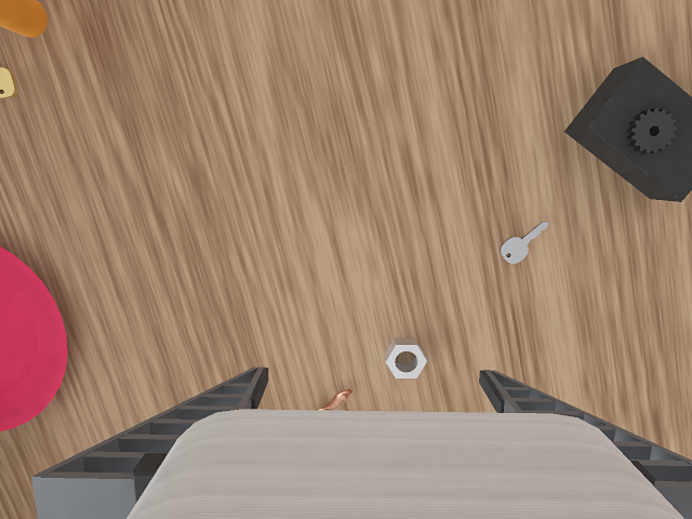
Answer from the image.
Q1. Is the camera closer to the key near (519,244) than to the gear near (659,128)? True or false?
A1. false

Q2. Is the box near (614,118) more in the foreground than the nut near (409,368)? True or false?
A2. true

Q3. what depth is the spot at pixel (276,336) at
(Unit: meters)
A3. Close to 0.410 m.

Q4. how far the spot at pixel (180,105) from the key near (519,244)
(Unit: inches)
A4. My estimate is 12.3 in.

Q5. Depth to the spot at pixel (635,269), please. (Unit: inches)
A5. The depth is 15.4 in.

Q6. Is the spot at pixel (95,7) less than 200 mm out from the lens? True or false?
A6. false

